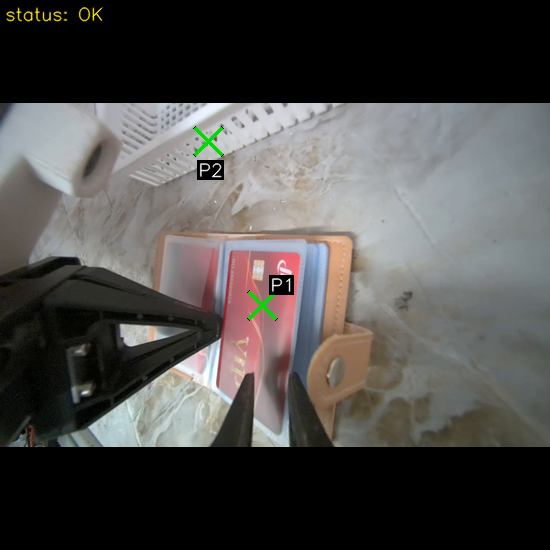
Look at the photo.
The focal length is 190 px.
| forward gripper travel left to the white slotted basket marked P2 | 8.0 centimetres |
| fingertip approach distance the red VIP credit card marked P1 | 2.8 centimetres |
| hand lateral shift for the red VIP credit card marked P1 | left: 0.6 centimetres |
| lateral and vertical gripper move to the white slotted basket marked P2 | left: 4.1 centimetres; up: 10.3 centimetres |
